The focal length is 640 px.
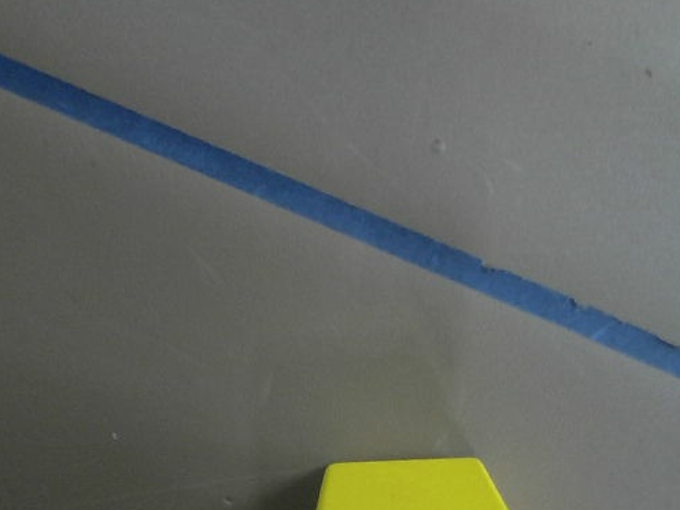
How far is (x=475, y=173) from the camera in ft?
0.657

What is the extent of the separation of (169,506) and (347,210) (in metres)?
0.108

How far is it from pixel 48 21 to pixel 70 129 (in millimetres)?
35

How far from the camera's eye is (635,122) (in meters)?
0.199

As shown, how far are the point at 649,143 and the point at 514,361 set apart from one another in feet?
0.268

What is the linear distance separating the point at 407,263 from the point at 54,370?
0.116 meters

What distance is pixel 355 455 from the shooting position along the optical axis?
0.661 feet

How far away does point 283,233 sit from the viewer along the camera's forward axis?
202mm

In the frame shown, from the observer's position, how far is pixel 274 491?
0.202 meters

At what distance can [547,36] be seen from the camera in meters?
0.200

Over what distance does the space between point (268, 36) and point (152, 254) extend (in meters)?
0.078

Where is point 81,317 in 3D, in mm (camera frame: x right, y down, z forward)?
(-81, 19, 203)

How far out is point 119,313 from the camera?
203 mm

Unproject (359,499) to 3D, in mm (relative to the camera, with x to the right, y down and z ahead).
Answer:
(5, 65, 170)

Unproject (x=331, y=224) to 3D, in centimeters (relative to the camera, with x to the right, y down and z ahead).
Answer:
(-0.3, -1.0, 20.2)

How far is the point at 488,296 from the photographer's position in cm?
20.0

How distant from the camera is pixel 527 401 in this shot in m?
0.200

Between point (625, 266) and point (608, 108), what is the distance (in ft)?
0.166
